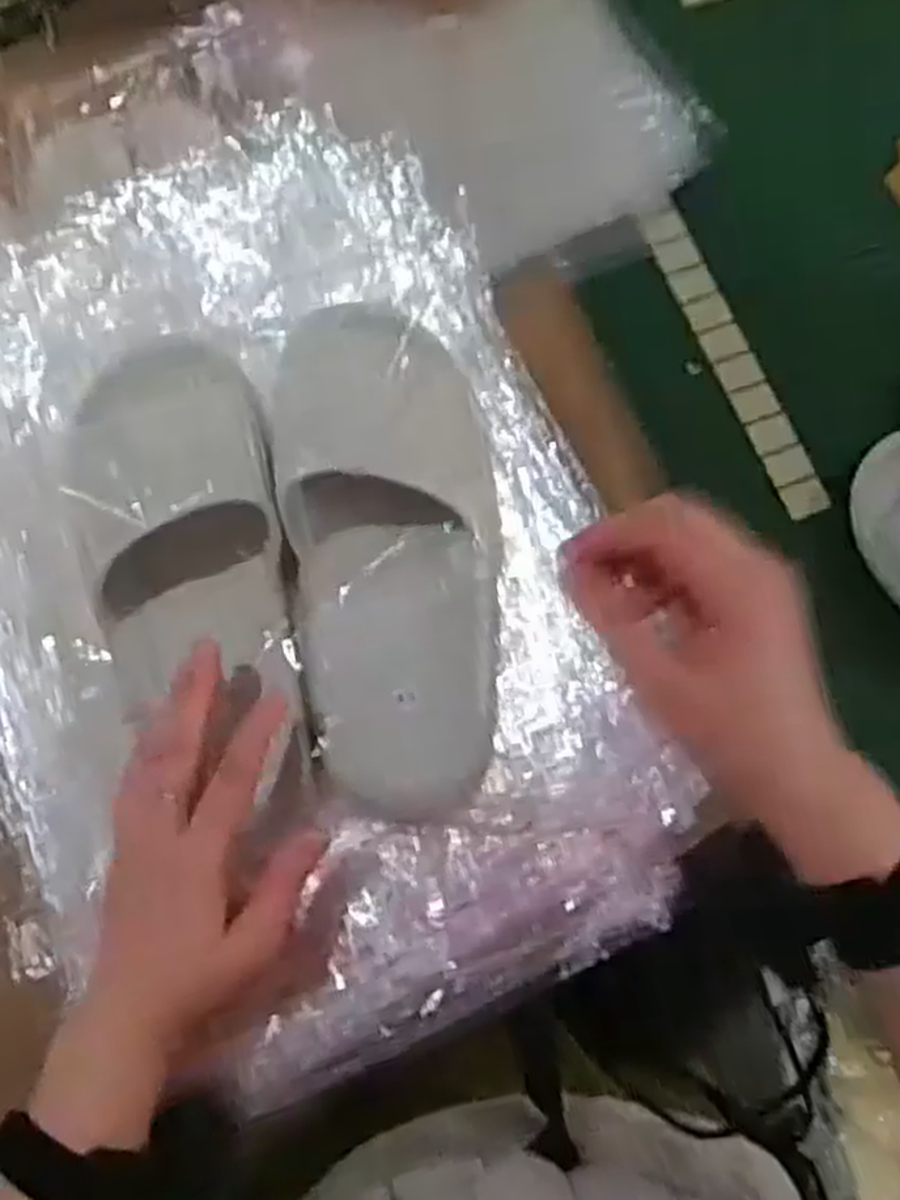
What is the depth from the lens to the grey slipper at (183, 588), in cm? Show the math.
Edges: (180, 336), (266, 836)
Real span across the line of sight ≈ 25.9 cm
Span in the image = √((266 − 180)² + (836 − 336)²) = 507 px
Focal length ≈ 1030 px
Depth = focal length × real span ÷ span in the image = 1030 × 25.9 ÷ 507 = 52.6 cm
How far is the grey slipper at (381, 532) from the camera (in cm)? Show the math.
Edges: (361, 304), (426, 821)
Real span across the line of sight ≈ 26.8 cm
Span in the image = √((426 − 361)² + (821 − 304)²) = 521 px
Depth = focal length × real span ÷ span in the image = 1030 × 26.8 ÷ 521 = 53.0 cm
